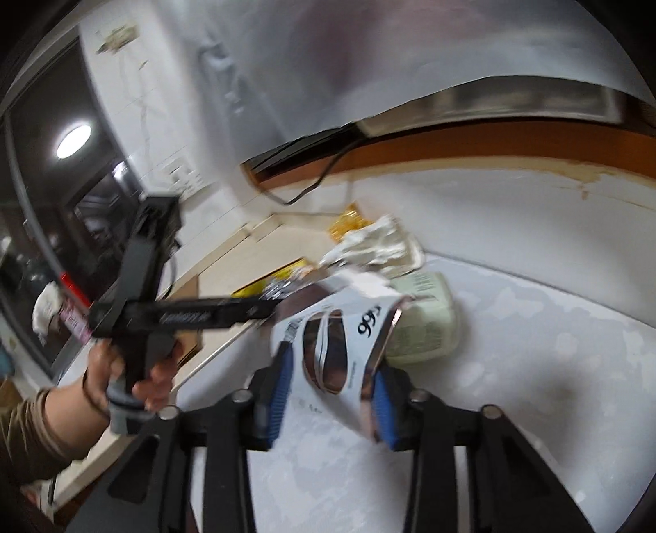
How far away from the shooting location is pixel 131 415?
14.2cm

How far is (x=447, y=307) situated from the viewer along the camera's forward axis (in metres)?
0.148

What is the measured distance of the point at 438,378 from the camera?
168 mm

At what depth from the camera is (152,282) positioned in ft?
0.498

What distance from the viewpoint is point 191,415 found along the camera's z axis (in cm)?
6.9

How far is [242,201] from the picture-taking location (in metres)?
0.681

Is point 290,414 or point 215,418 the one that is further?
point 290,414

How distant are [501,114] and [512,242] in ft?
0.382

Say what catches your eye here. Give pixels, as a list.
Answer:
- pale green pack [422, 328]

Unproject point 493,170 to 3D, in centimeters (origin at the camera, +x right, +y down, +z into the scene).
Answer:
(13.1, -8.8, 15.6)

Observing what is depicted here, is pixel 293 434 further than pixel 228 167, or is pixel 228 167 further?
pixel 228 167

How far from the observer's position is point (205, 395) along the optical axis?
10.84 inches

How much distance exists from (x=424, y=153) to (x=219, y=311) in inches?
8.62

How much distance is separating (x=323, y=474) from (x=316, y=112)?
0.326 m

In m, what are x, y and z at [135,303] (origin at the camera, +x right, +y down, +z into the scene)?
(-0.134, 0.015, 0.135)

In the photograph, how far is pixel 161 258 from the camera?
0.162 meters

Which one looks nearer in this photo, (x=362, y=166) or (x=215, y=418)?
(x=215, y=418)

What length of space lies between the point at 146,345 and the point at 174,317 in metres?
0.041
